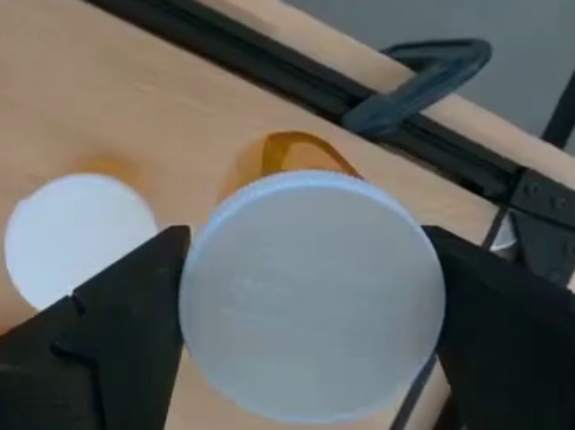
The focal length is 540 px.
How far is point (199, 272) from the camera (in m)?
0.087
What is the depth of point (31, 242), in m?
0.161
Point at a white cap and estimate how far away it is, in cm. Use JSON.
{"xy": [313, 284], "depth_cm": 8.7}
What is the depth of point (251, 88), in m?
0.237
